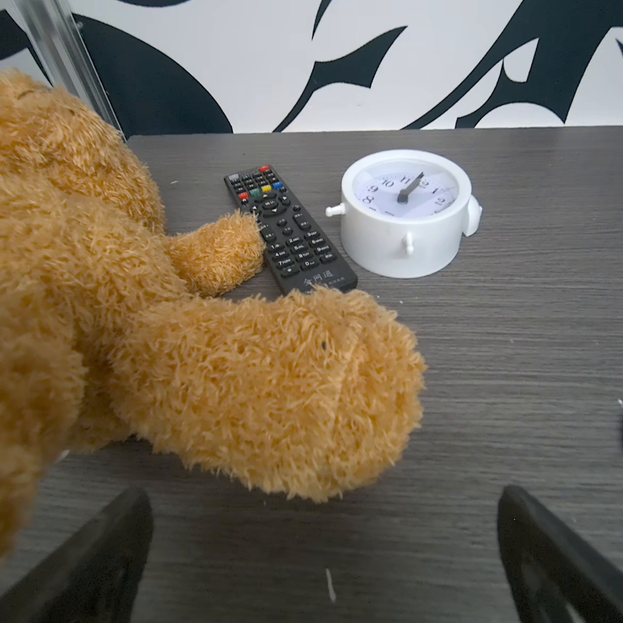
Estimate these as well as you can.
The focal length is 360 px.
Q: Are both of these false from the camera's view: 'the white alarm clock @ 408,209 is left of the gripper' and 'the gripper is right of the white alarm clock @ 408,209'?
A: Yes
Q: Which side of the white alarm clock @ 408,209 needs a block so the black remote @ 304,260 can't slide sideways into it, left or right, from the camera's view?
A: Left
Q: Is it true that the brown teddy bear @ 13,327 is anywhere but the left half of the image?
A: No
Q: Looking from the camera, where would a wedge on the black remote @ 304,260 stop it from drifting sideways into the brown teddy bear @ 13,327, right or left?
A: Left
